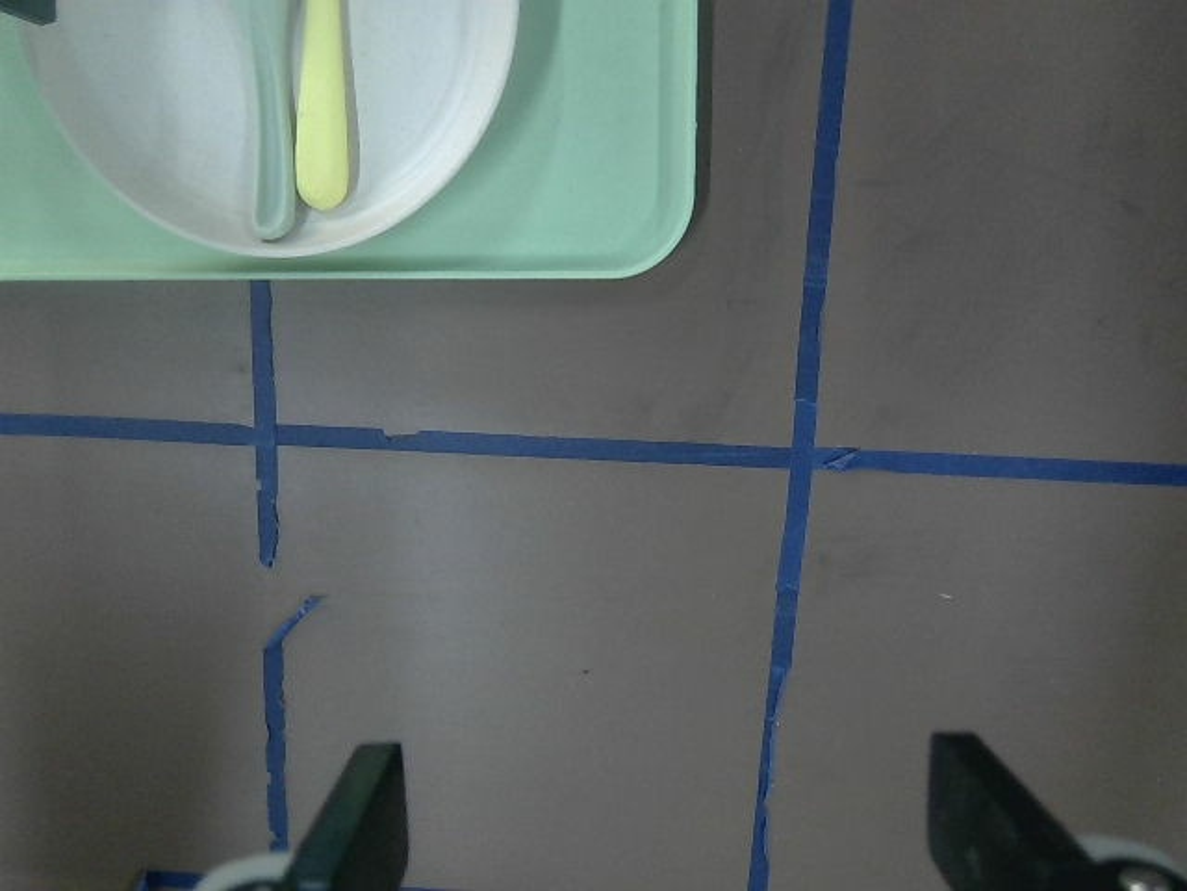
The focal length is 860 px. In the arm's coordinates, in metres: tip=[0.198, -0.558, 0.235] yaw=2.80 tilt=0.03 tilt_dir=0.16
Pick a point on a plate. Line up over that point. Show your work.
Plate: at (141, 78)
Where the gripper would land: (643, 513)
Error right in the picture ≈ -0.208 m
Error up in the picture ≈ 0.191 m
Picture right, in the arm's axes = (cos(yaw), sin(yaw)) = (cos(2.80), sin(2.80)) = (-0.942, 0.335)
Picture up, in the arm's axes = (-sin(yaw), cos(yaw)) = (-0.335, -0.942)
Move = error right × picture right + error up × picture up = -0.208 × (-0.942, 0.335) + 0.191 × (-0.335, -0.942) = (0.132, -0.250) m
Target = tip + move = (0.198, -0.558) + (0.132, -0.250) = (0.330, -0.808) m
Distance to move = √(0.132² + (-0.250)²) = 0.283 m
Lined up to begin with (within 0.02 m)? 0.283 ≥ 0.02, so no
